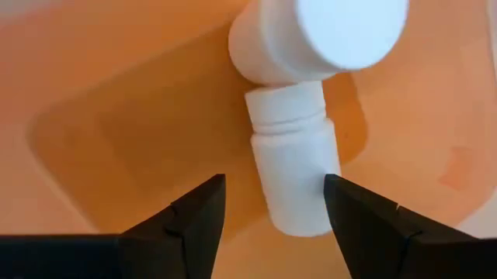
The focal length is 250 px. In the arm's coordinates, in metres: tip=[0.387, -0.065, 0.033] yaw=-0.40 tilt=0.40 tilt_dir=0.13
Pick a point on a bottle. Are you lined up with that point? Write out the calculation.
Bottle: pixel (293, 142)
Going straight down, the gripper lands at: (265, 177)
Offset right in the image ≈ 0.008 m
Offset up in the image ≈ 0.017 m
Image right, in the arm's axes = (cos(yaw), sin(yaw)) = (cos(-0.40), sin(-0.40)) = (0.921, -0.389)
Image up, in the arm's axes = (-sin(yaw), cos(yaw)) = (0.389, 0.921)
Move = offset right × image right + offset up × image up = 0.008 × (0.921, -0.389) + 0.017 × (0.389, 0.921) = (0.014, 0.013) m
Goal = tip + move = (0.387, -0.065) + (0.014, 0.013) = (0.401, -0.052) m
Length of the move = √(0.014² + 0.013²) = 0.019 m
Lined up (within 0.02 m)? 0.019 < 0.02, so yes
